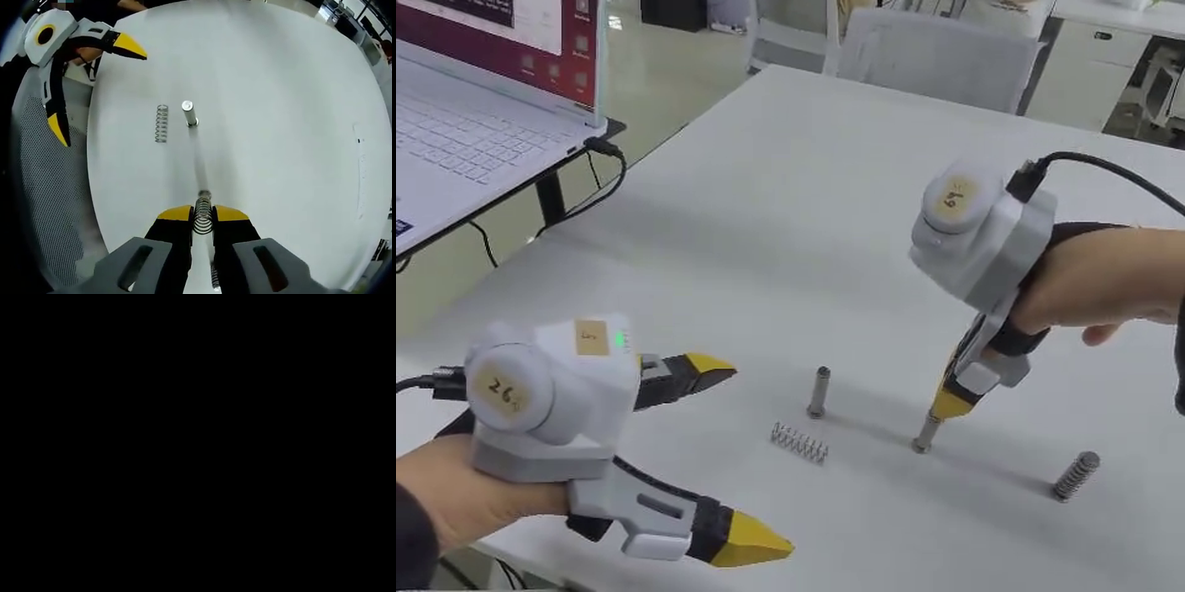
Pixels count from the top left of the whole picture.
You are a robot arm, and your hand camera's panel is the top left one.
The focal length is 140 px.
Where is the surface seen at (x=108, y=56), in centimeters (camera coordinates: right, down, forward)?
(-20.4, -20.9, 23.1)

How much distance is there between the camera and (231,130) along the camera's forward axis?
0.19m

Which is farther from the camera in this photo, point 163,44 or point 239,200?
point 163,44

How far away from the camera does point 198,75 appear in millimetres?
204

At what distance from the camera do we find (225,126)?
189mm

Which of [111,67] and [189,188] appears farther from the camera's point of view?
[111,67]

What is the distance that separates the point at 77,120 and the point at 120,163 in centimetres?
14.0

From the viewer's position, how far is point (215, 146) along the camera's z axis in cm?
18.6

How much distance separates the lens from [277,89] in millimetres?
192

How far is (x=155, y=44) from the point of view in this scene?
0.22 metres

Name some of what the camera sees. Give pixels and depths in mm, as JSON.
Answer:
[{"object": "loose spring", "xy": [160, 123], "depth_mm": 196}, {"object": "bare pin", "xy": [190, 113], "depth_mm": 147}]

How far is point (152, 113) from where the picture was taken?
19.9 centimetres

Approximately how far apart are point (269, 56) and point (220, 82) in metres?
0.12

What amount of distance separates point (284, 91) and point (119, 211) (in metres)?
0.33

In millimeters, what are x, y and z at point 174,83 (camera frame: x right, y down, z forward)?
(-34, -99, 204)

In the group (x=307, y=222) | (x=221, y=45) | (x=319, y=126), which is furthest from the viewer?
(x=221, y=45)

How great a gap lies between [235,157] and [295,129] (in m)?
0.11

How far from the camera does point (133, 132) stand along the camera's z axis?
0.647 feet
